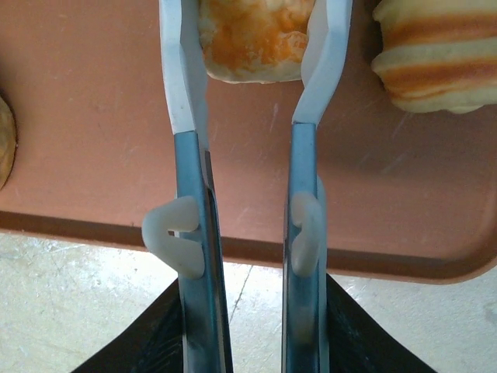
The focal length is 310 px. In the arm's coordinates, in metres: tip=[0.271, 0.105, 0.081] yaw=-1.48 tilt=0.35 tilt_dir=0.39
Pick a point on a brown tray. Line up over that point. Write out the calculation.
Brown tray: at (409, 179)
Going straight down, the gripper lands at: (267, 224)
Offset right in the image ≈ 0.072 m
Offset up in the image ≈ 0.025 m
Image right, in the arm's axes = (cos(yaw), sin(yaw)) = (cos(-1.48), sin(-1.48)) = (0.091, -0.996)
Image up, in the arm's axes = (-sin(yaw), cos(yaw)) = (0.996, 0.091)
Move = offset right × image right + offset up × image up = 0.072 × (0.091, -0.996) + 0.025 × (0.996, 0.091) = (0.031, -0.069) m
Target = tip + move = (0.271, 0.105) + (0.031, -0.069) = (0.302, 0.036) m
Distance to move = √(0.031² + (-0.069)²) = 0.076 m
Lined up to begin with (within 0.02 m)? 0.076 ≥ 0.02, so no
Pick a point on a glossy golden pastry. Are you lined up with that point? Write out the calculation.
Glossy golden pastry: at (436, 65)
Going straight down, the gripper lands at: (267, 224)
Offset right in the image ≈ 0.066 m
Offset up in the image ≈ 0.072 m
Image right, in the arm's axes = (cos(yaw), sin(yaw)) = (cos(-1.48), sin(-1.48)) = (0.091, -0.996)
Image up, in the arm's axes = (-sin(yaw), cos(yaw)) = (0.996, 0.091)
Move = offset right × image right + offset up × image up = 0.066 × (0.091, -0.996) + 0.072 × (0.996, 0.091) = (0.078, -0.059) m
Target = tip + move = (0.271, 0.105) + (0.078, -0.059) = (0.349, 0.046) m
Distance to move = √(0.078² + (-0.059)²) = 0.098 m
Lined up (within 0.02 m)? 0.098 ≥ 0.02, so no
